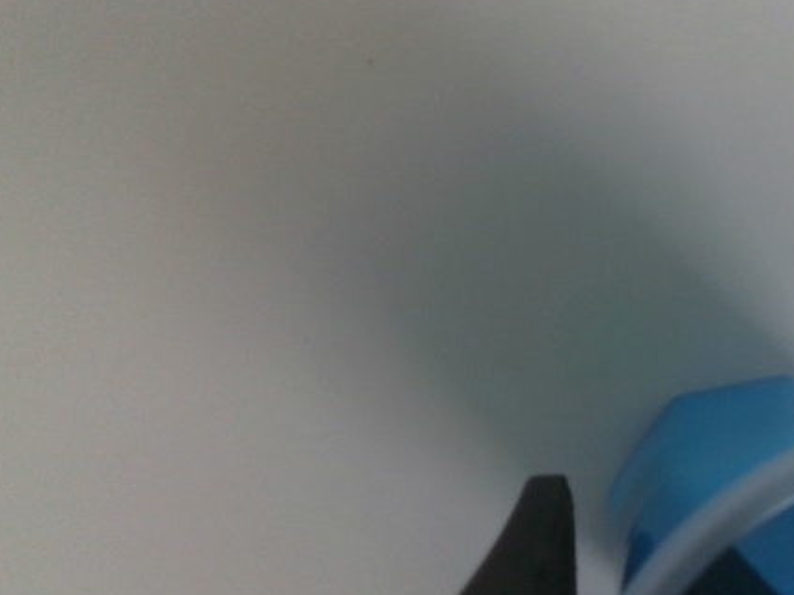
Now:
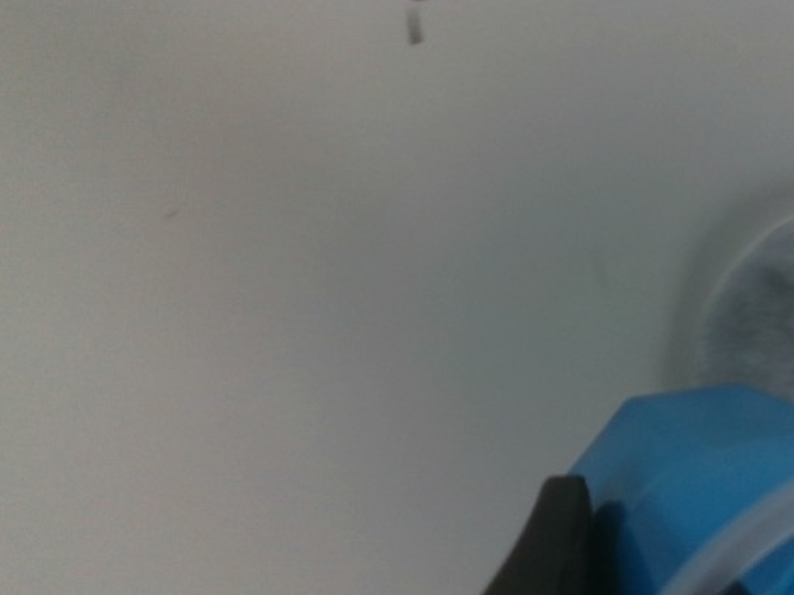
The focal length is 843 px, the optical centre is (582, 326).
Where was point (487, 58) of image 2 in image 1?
out of view
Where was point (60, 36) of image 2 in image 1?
out of view
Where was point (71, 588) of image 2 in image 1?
out of view
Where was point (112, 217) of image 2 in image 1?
out of view
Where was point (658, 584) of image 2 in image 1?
on the gripper
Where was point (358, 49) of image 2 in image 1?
out of view
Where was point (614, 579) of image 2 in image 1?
on the gripper
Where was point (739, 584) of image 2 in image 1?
on the gripper
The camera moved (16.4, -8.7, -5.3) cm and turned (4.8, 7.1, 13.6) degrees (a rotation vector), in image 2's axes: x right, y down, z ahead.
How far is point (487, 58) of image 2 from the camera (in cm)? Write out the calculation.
In image 1: out of view, so can't triangulate
Estimated depth ≈ 21.9 cm
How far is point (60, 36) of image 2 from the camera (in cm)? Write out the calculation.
In image 1: out of view, so can't triangulate
Estimated depth ≈ 20.3 cm
